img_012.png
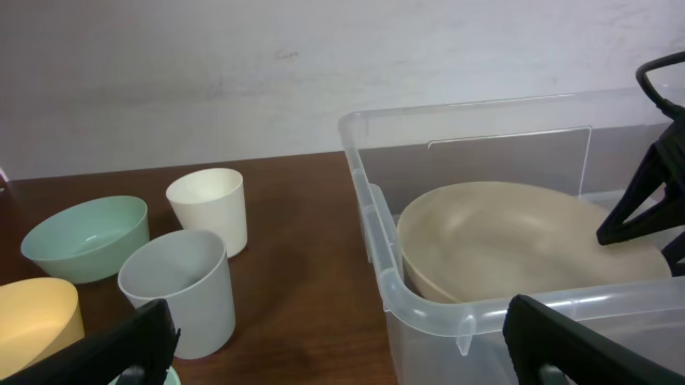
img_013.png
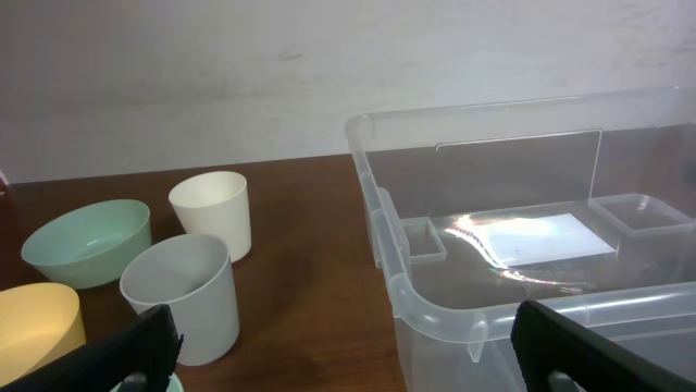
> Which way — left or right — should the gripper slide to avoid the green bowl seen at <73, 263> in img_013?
right
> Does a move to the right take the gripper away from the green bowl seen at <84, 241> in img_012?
yes
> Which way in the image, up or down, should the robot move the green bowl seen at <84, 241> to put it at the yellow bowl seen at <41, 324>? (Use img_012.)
down
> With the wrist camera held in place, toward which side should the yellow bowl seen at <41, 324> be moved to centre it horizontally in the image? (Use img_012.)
right
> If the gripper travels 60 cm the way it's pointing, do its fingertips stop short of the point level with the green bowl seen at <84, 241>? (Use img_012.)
no
